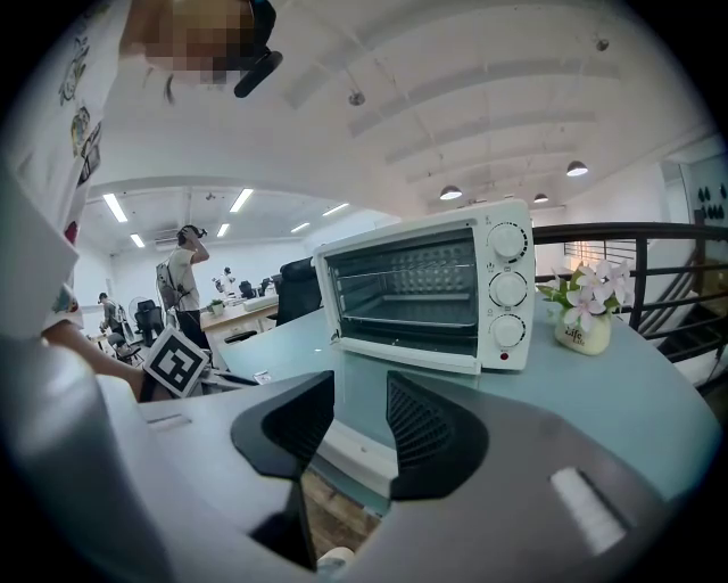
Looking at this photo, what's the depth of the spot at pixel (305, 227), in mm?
5365mm
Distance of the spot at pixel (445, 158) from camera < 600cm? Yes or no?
Yes
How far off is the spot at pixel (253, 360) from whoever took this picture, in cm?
43.2cm
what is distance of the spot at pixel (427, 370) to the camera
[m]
0.296m
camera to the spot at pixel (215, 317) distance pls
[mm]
1237mm
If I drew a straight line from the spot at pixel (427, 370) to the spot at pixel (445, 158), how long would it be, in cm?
494.9cm
